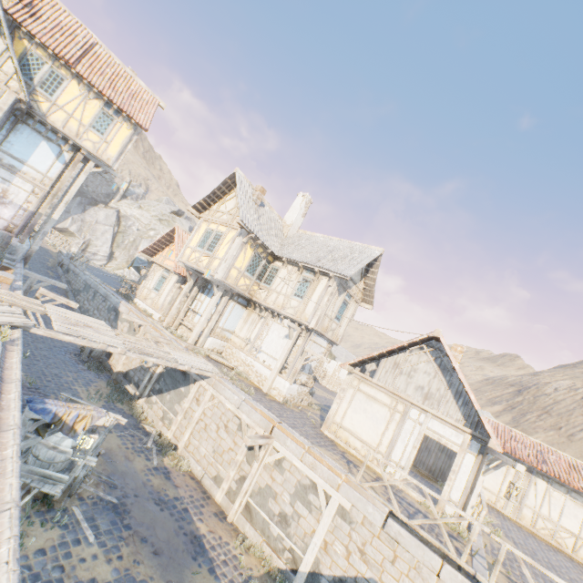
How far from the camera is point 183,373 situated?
1367 centimetres

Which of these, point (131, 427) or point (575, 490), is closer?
point (131, 427)

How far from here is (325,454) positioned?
1038cm

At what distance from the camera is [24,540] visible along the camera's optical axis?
6.15 m

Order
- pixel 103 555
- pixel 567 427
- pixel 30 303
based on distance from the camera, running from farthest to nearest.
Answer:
1. pixel 567 427
2. pixel 30 303
3. pixel 103 555

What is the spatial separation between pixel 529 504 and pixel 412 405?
11.0 metres

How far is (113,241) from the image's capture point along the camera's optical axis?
48.6 meters

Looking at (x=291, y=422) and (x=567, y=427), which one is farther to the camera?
(x=567, y=427)

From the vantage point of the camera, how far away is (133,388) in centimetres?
1495

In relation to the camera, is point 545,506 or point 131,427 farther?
point 545,506

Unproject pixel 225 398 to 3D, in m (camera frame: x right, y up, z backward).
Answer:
(-2.69, -4.37, -11.89)

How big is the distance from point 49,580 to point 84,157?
20.2 m

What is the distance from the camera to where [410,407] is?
1184cm

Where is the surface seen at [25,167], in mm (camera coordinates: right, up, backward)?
(-13764, 6445, -15109)

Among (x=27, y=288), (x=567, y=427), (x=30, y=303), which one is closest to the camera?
(x=30, y=303)

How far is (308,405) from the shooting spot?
1706 centimetres

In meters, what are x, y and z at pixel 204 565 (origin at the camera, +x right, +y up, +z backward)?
(-2.31, -7.27, -7.74)

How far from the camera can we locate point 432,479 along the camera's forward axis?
15086mm

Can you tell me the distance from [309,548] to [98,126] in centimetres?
2154

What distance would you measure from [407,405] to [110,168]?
66.3 feet

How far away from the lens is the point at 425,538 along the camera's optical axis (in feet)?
25.7

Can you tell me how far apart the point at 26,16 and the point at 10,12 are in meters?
0.69

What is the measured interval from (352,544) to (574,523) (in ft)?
48.4
